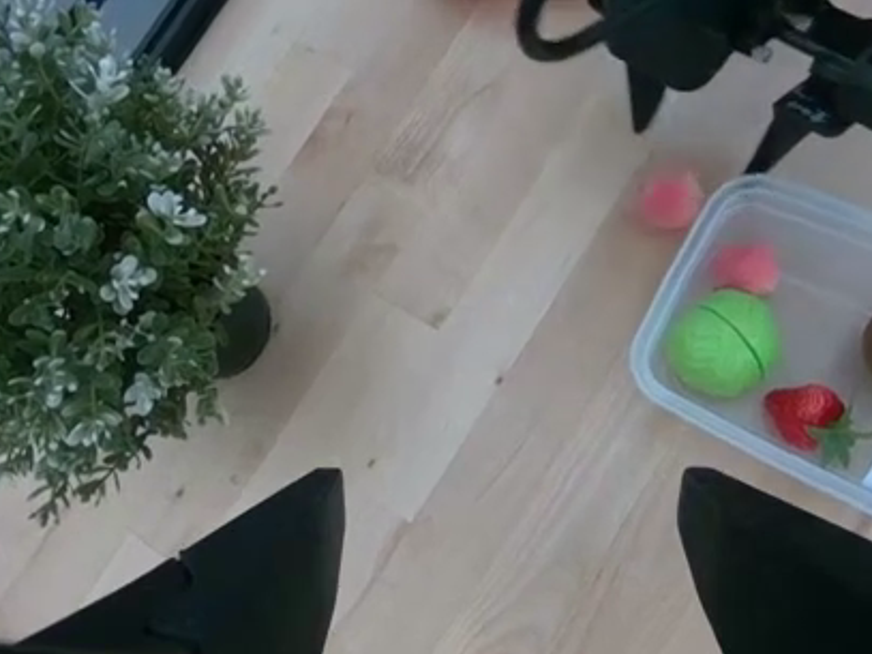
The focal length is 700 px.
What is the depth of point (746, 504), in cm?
8.9
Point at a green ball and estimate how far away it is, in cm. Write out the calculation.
Pixel: (720, 335)
Edge pixels: (677, 378), (772, 312)
Span in the image = √((772 - 677)² + (378 - 312)²) = 116 px
True span ≈ 5.5 cm
Distance from the camera = focal length × true span / span in the image = 700 × 5.5 / 116 = 33.2 cm
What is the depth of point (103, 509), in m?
0.414
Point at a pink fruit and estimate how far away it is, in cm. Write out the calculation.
Pixel: (744, 271)
Edge pixels: (712, 269), (778, 269)
Span in the image = 778 - 712 = 66 px
True span ≈ 3.1 cm
Distance from the camera = focal length × true span / span in the image = 700 × 3.1 / 66 = 32.9 cm
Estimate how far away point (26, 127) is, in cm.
25.4
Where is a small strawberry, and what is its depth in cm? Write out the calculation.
Pixel: (806, 410)
Edge pixels: (777, 390), (851, 449)
Span in the image = √((851 - 777)² + (449 - 390)²) = 95 px
True span ≈ 4.4 cm
Distance from the camera = focal length × true span / span in the image = 700 × 4.4 / 95 = 32.4 cm
